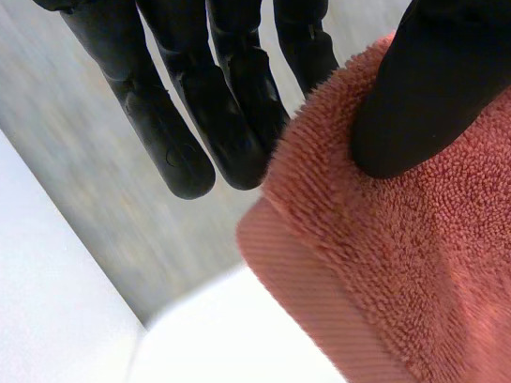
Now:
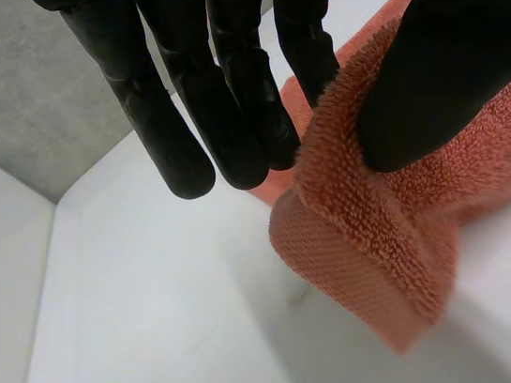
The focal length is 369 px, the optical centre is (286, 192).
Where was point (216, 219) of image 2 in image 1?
out of view
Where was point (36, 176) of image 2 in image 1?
[134, 292]
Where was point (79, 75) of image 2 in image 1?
[200, 213]
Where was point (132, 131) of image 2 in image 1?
[229, 270]
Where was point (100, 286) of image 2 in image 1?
out of view
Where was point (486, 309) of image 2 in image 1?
out of view
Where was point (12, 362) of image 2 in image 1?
out of view
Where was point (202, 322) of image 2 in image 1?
out of view
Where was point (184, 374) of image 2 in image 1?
out of view
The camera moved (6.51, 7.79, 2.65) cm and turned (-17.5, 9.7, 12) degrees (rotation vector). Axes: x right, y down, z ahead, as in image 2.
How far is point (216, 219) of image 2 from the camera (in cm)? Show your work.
In image 1: out of view, so can't triangulate
Depth ≈ 33.5 cm
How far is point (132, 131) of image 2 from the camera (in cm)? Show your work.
In image 1: (229, 270)
Lens distortion: small
With the camera's turn undone = (229, 270) rotated by (17.5, -9.7, -12) degrees = (171, 174)
Shift in y = 174 - 131 = 43 px
Pixels from centre = 174 - 192 = -18 px
Depth = (focal length · move down - pixels from centre · move ahead) / shift = (369 · 7.79 - (-18) · 2.65) / 43 = (2874.51 - (-47.7)) / 43 = 2922.21 / 43 = 68.0 cm
